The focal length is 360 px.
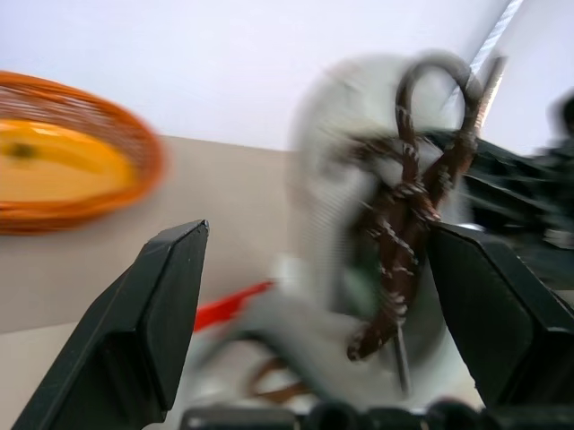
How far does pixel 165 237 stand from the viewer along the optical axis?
82 mm

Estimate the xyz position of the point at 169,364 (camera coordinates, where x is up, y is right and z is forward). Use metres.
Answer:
(-0.030, -0.024, 0.071)

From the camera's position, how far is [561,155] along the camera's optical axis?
0.424ft

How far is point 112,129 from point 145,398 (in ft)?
1.432

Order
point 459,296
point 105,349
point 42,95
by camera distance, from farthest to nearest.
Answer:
1. point 42,95
2. point 459,296
3. point 105,349

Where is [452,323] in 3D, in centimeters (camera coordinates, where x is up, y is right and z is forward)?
(-2.6, 4.0, 8.5)

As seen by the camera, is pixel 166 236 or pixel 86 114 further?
pixel 86 114

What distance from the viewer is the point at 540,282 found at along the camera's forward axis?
6.7 cm

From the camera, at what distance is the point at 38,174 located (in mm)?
373

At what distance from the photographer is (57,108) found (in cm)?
40.7

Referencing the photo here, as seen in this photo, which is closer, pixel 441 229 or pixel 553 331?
pixel 553 331

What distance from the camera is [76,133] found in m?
0.419

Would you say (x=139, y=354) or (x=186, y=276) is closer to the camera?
(x=139, y=354)

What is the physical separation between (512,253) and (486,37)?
36.97 inches

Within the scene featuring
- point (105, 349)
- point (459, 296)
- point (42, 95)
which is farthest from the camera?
point (42, 95)

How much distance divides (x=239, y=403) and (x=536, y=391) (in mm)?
197

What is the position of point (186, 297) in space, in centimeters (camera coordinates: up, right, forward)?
(-1.9, -2.4, 8.4)

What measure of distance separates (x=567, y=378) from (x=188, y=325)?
0.252ft

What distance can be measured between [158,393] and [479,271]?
7.0cm

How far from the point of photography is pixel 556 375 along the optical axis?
0.203 ft

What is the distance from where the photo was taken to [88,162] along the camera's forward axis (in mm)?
413

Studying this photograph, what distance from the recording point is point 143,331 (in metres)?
0.061
